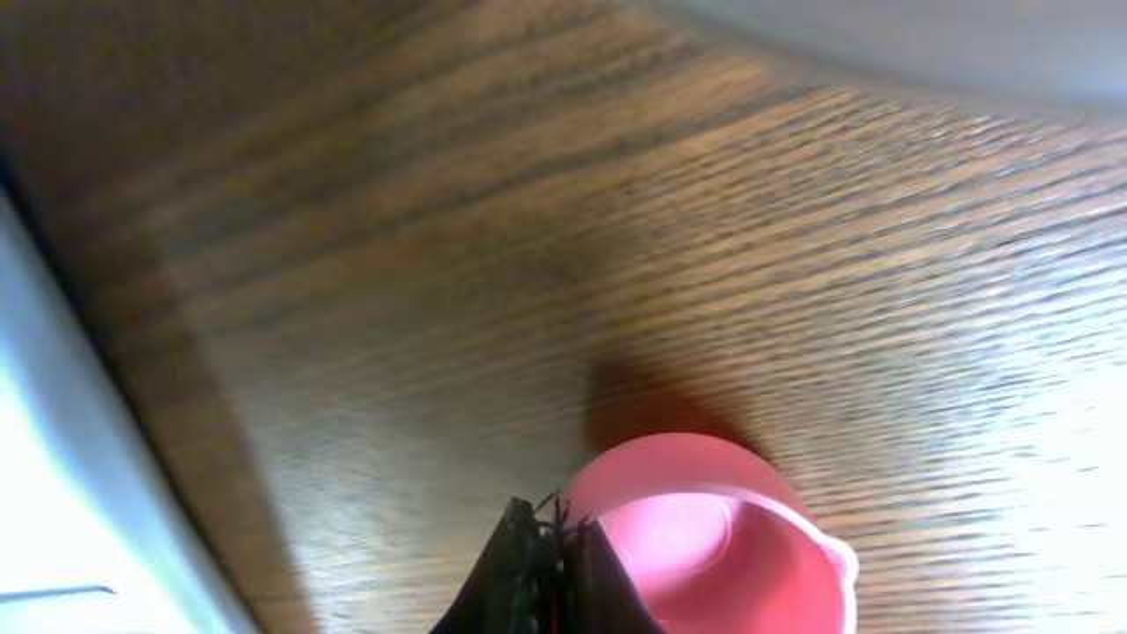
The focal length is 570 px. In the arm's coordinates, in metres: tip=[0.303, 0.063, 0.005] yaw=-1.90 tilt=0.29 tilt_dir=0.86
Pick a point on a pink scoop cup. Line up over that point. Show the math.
Pink scoop cup: at (736, 571)
Going straight down, the gripper lands at: (580, 473)
Offset right in the picture: about 0.030 m
Offset up in the picture: about -0.014 m
Picture right, in the arm's axes = (cos(yaw), sin(yaw)) = (cos(-1.90), sin(-1.90)) = (-0.323, -0.946)
Picture up, in the arm's axes = (-sin(yaw), cos(yaw)) = (0.946, -0.323)
Move = offset right * picture right + offset up * picture up = 0.030 * (-0.323, -0.946) + (-0.014) * (0.946, -0.323) = (-0.023, -0.024) m
Goal = tip + move = (0.303, 0.063) + (-0.023, -0.024) = (0.280, 0.039) m
Length of the move = sqrt((-0.023)^2 + (-0.024)^2) = 0.033 m
Lined up before moving (within 0.02 m)? 0.033 >= 0.02, so no
